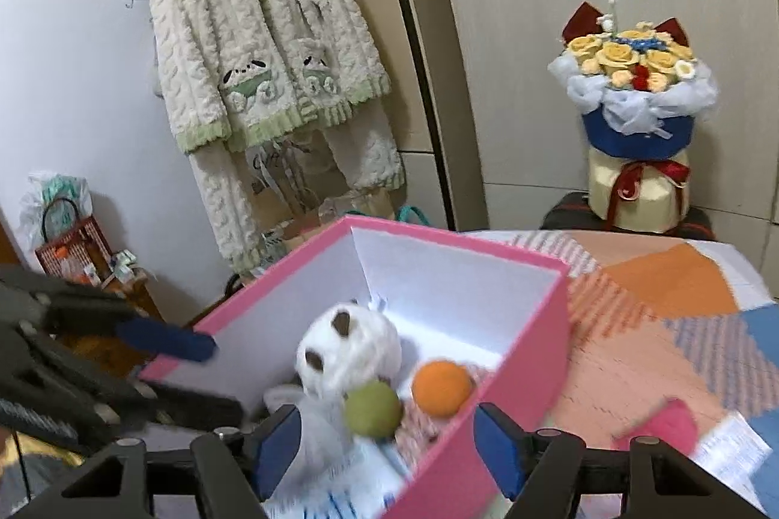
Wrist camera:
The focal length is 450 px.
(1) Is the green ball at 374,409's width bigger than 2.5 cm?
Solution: Yes.
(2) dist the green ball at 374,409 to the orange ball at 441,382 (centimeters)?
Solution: The distance separating the green ball at 374,409 and the orange ball at 441,382 is roughly 4.8 cm.
